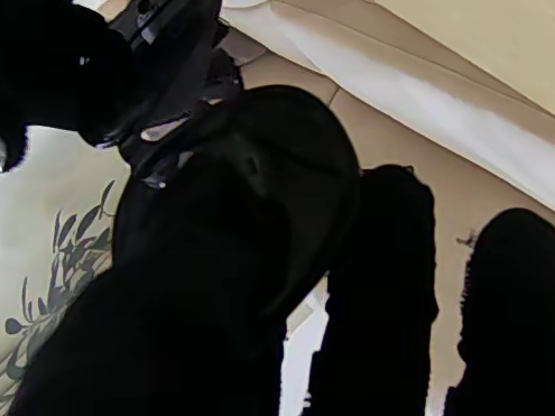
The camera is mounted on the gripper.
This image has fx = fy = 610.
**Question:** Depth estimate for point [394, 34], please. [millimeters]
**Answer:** 711 mm

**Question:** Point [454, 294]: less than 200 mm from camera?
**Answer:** no

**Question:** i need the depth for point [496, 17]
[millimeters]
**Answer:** 495 mm

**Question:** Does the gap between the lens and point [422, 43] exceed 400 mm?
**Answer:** yes

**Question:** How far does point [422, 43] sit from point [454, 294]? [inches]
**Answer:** 11.9 in

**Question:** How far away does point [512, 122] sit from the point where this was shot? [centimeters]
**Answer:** 58.2 cm

